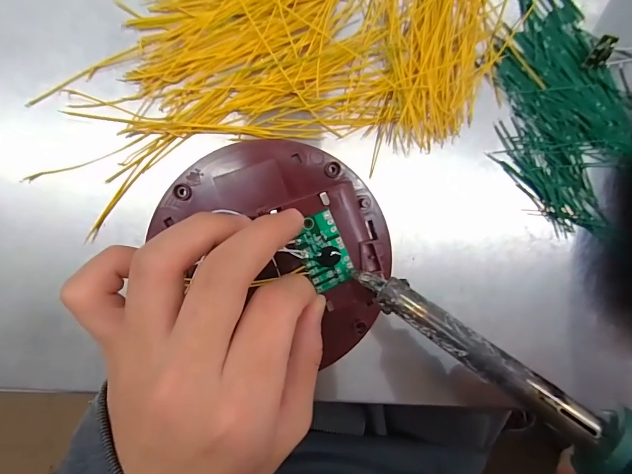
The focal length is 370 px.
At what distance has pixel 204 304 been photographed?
121 mm

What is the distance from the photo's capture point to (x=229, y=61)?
0.589ft

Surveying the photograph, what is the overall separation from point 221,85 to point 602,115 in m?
0.209

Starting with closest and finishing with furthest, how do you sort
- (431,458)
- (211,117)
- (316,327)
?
(316,327) → (211,117) → (431,458)

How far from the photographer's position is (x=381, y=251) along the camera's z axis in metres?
0.199

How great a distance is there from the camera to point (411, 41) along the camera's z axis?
18.5 centimetres

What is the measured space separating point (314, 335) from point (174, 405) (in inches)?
2.45

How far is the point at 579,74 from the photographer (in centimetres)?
20.2

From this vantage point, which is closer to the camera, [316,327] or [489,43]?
[316,327]

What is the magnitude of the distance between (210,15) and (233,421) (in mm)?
175

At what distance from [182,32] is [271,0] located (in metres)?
0.045

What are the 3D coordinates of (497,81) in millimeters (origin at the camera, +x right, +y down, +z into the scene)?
(99, -85, 200)

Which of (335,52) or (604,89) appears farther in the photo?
(604,89)

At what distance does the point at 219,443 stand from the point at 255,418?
13 millimetres

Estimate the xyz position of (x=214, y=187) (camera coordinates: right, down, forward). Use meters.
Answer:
(-0.050, -0.024, 0.184)

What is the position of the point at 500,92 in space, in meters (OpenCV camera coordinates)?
(0.102, -0.079, 0.202)

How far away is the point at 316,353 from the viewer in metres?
0.161

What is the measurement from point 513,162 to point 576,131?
3.9 cm

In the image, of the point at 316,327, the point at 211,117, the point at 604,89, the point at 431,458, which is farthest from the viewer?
the point at 431,458

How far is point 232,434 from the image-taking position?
0.380 ft

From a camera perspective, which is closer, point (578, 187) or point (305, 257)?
point (305, 257)

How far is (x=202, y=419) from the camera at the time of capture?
0.381 feet

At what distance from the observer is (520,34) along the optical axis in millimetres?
199
